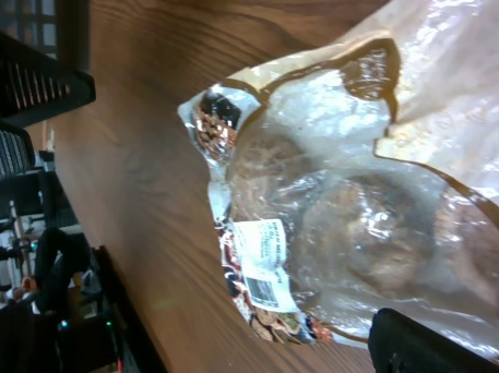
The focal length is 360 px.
### Please tell me how long the label at 260,235 is. Reply in plain English.
47 millimetres end to end.

### what is distance of the label at 260,235 to the camera
Reply in plain English.
Somewhere near 179 millimetres.

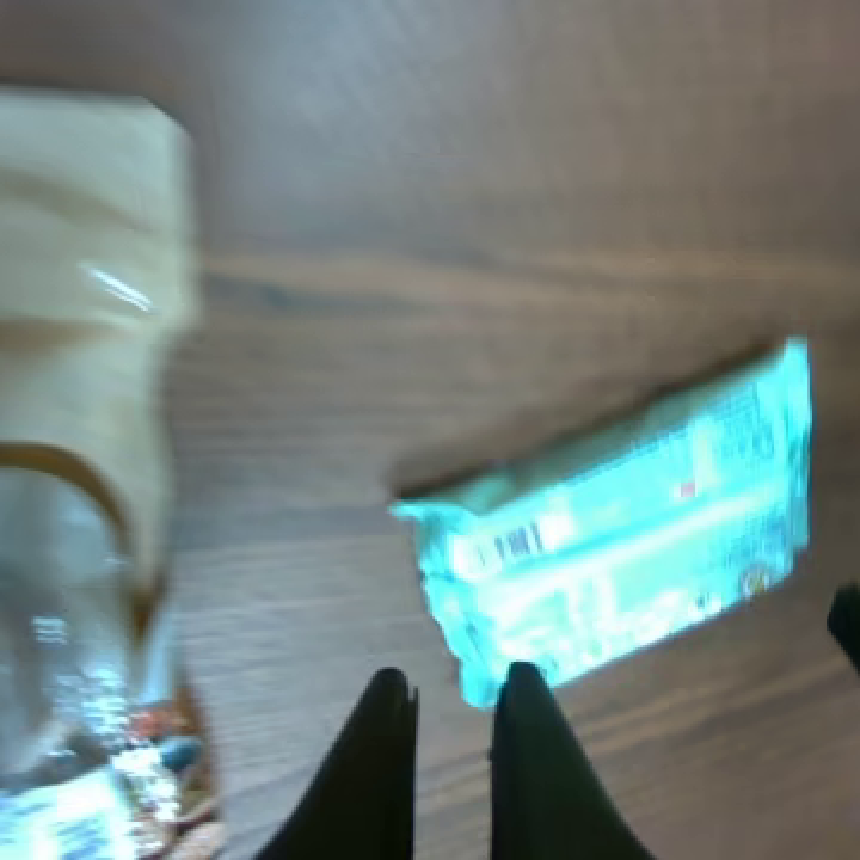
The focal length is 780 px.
### Please tell me how long the pale green packet at 596,545 is. Reply in plain English.
126 millimetres end to end.

### what is distance of the pale green packet at 596,545 to the camera
Reply in plain English.
Somewhere near 231 millimetres.

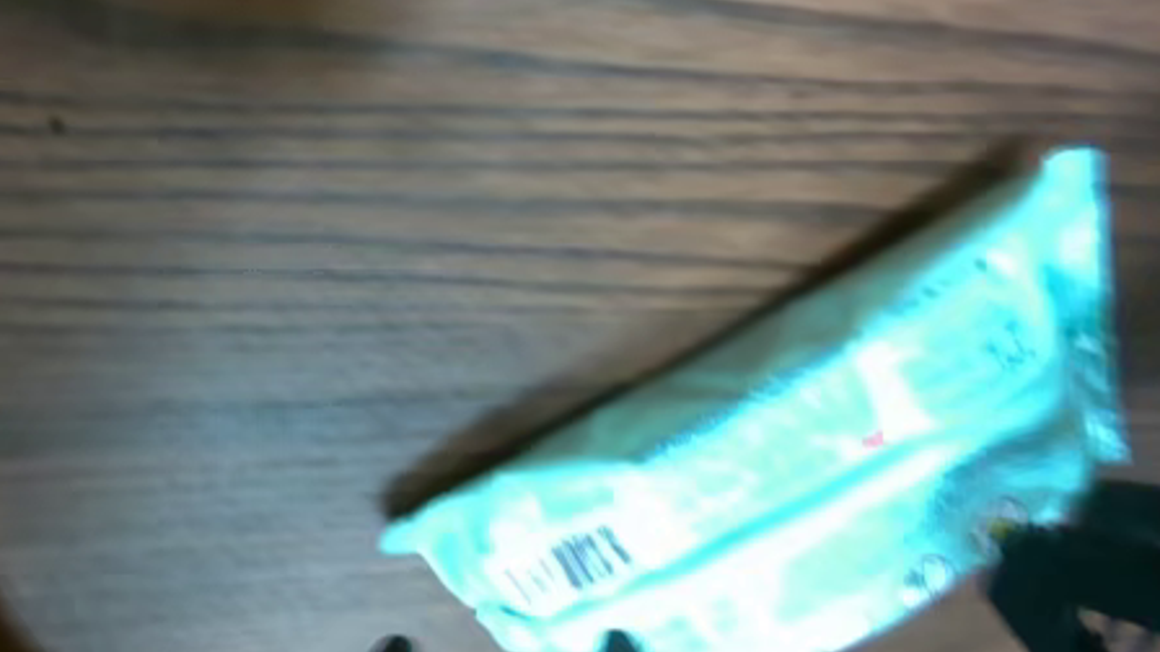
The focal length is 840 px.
### what is distance of the pale green packet at 757,508 to the camera
Reply in plain English.
Somewhere near 150 millimetres.

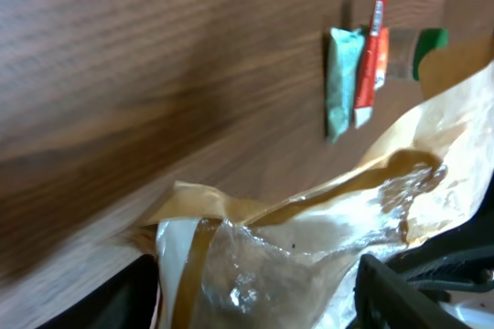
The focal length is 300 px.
### what is distance of the teal packet at 348,41 to the camera
Reply in plain English.
Somewhere near 303 millimetres.

